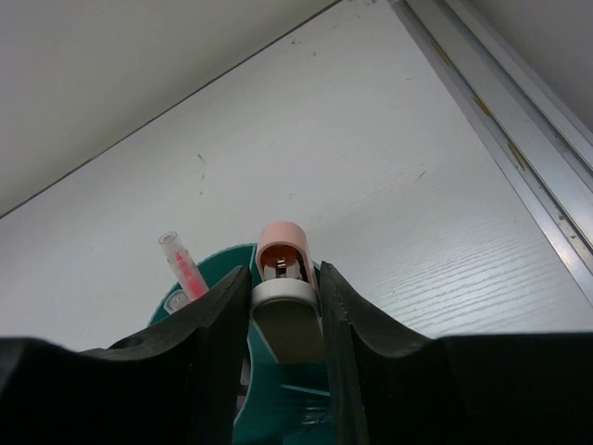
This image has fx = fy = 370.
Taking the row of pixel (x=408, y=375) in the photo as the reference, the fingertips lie above it.
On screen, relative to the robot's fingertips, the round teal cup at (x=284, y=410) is lower.
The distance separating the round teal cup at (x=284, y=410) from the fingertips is 8.0 cm.
